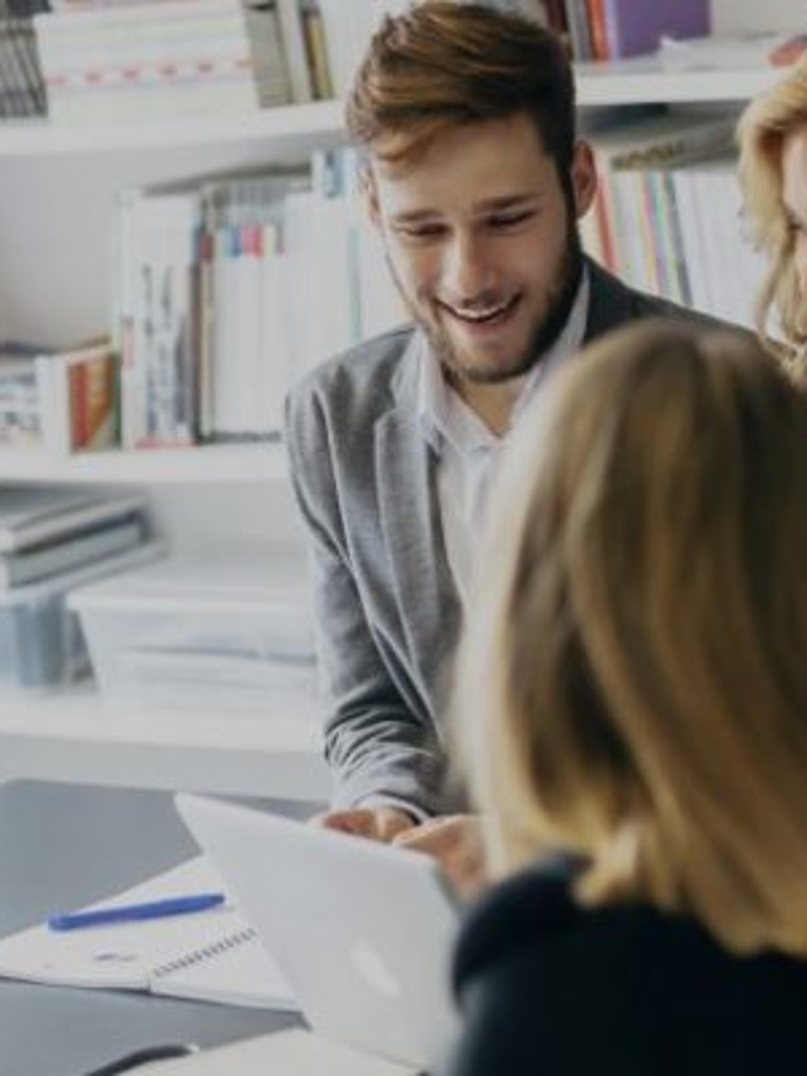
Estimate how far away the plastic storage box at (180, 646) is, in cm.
370.9
